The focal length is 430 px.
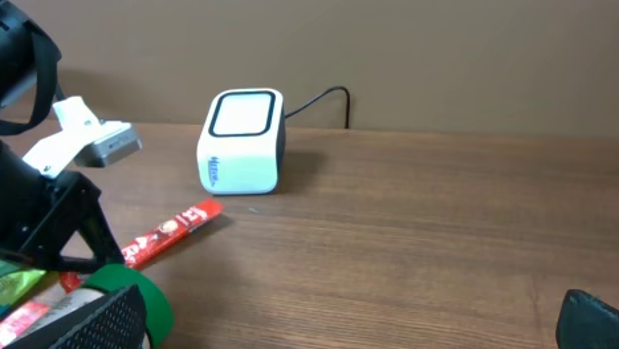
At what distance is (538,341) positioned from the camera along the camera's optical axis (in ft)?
0.956

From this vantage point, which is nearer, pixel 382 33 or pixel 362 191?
pixel 362 191

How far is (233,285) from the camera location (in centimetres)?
37.6

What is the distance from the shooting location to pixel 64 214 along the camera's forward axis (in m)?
0.321

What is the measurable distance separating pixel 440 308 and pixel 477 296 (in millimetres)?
33

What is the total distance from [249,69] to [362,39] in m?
0.177

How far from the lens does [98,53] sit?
0.703 m

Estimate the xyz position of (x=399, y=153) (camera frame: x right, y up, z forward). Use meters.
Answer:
(0.120, 0.028, 0.560)

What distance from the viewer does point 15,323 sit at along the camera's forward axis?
32.1 cm

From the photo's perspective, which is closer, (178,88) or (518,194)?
(518,194)

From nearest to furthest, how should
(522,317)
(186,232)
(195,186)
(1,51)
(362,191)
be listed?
1. (1,51)
2. (522,317)
3. (186,232)
4. (362,191)
5. (195,186)

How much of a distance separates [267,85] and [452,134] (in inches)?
11.16

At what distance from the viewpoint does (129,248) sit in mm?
412

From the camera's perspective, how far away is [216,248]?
422mm

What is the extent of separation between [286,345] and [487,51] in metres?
0.438

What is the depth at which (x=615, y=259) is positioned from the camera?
351 mm

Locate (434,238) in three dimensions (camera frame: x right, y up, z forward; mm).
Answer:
(119, -60, 402)

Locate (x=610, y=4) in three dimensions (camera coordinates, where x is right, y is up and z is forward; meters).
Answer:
(0.362, 0.204, 0.471)

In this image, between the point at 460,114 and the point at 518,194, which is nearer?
the point at 518,194

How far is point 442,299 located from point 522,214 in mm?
153

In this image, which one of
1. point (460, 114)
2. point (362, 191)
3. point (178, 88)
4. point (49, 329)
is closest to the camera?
point (49, 329)

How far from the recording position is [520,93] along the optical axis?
55.4 centimetres

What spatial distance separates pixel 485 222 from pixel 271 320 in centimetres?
22.6
